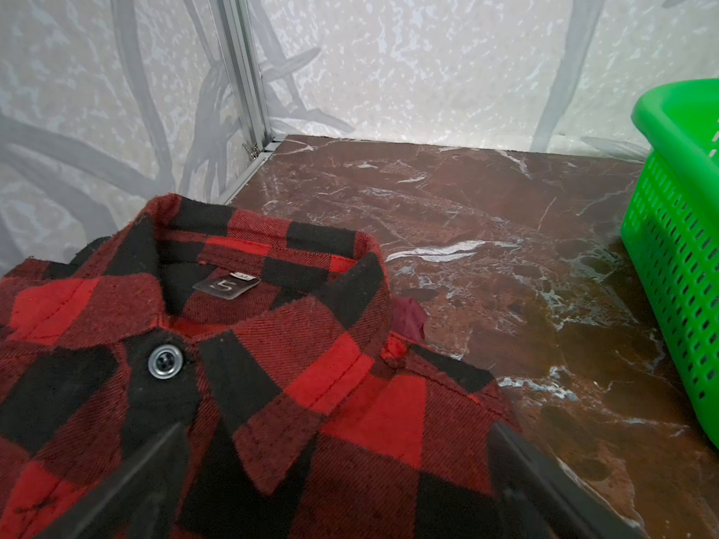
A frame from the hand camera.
On a centred gripper, which side is a bumper pad against the green basket seen at (697,229) least needed, left or right?
Options: left | right
Answer:
left
For the longest reach from an image edge to the green basket seen at (697,229), should the arm enter from the right or left edge?
Options: left | right
Answer:
left
